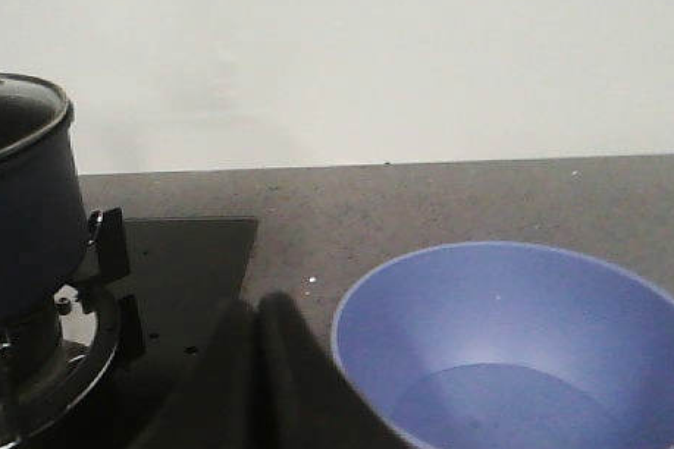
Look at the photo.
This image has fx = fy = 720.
Lining the jaws up with the blue bowl near (542, 374) requires a translation of 14 centimeters right and 15 centimeters down.
Along where the gripper points, the separation between its tips and the blue bowl near (542, 374) is 19 centimeters.
